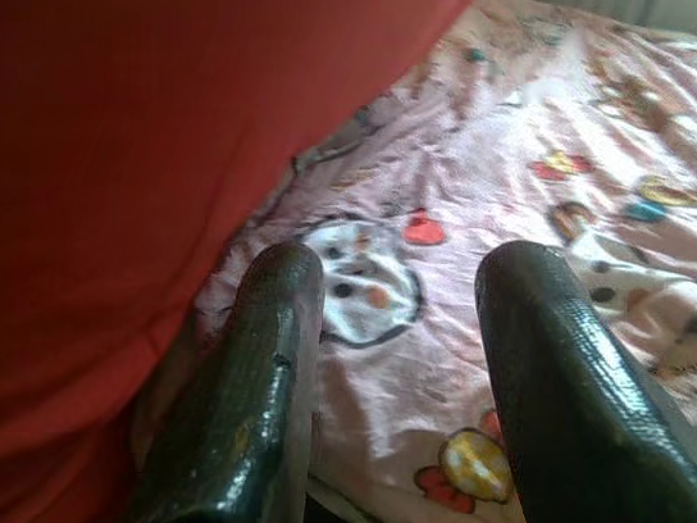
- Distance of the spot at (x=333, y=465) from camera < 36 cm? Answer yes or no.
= no
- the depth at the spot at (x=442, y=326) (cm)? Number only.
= 53.4
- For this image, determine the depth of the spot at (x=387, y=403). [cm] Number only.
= 48.3
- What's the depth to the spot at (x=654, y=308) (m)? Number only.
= 0.505
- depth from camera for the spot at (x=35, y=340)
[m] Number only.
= 0.299
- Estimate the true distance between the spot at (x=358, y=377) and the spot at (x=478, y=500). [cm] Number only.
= 15.1
